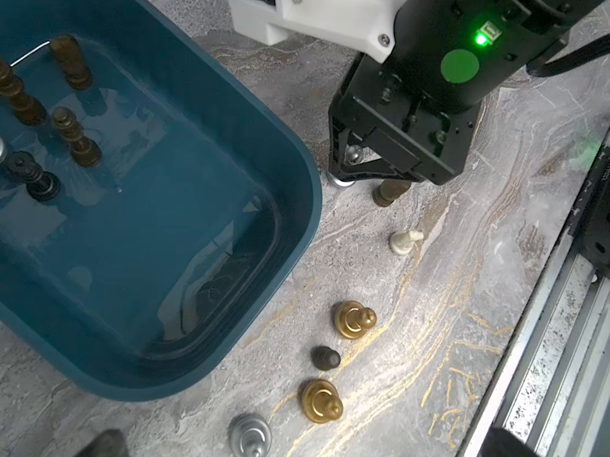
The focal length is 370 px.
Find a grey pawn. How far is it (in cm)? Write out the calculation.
Location: (248, 433)
Edge pixels: (229, 439), (270, 439)
Apparent span = 270 - 229 = 41 px
Real span ~ 2.5 cm
Depth = focal length * real span / apparent span = 370 * 2.5 / 41 = 22.6 cm
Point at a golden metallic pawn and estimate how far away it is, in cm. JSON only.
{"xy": [355, 318], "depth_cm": 23.6}
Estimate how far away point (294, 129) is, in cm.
29.2
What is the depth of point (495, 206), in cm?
31.7
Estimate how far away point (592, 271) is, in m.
0.322
